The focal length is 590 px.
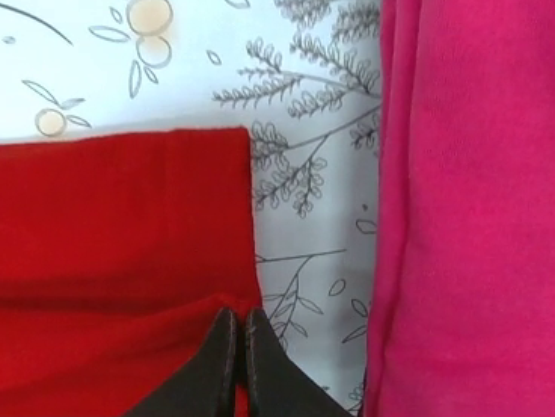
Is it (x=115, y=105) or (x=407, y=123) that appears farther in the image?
(x=115, y=105)

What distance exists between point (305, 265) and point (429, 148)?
0.062m

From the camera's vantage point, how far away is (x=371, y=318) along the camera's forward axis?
151 millimetres

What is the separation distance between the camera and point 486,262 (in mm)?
136

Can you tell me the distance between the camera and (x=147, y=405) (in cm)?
8.5

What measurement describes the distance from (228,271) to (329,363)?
4.5cm

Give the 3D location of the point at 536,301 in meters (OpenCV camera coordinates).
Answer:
(0.059, 0.021, 0.137)

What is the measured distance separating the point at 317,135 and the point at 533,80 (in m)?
0.065

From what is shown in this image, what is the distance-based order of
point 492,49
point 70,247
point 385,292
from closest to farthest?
1. point 492,49
2. point 385,292
3. point 70,247

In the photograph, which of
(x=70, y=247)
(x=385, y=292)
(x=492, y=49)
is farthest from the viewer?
(x=70, y=247)

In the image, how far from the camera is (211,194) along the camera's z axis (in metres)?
0.170

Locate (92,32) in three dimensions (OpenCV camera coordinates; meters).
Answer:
(-0.053, -0.050, 0.170)

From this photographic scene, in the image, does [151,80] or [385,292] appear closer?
[385,292]

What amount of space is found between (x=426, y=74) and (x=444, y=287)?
4.8 centimetres

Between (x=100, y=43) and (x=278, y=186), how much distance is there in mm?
66

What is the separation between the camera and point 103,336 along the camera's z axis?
0.171m

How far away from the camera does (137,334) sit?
17.1cm

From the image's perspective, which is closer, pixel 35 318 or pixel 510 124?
pixel 510 124

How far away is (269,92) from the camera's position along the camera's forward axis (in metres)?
0.173

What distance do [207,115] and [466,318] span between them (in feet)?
0.296

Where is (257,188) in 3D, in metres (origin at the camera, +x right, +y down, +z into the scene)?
(-0.006, -0.006, 0.177)

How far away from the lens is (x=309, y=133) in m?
0.175

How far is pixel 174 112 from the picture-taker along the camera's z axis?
17.3cm
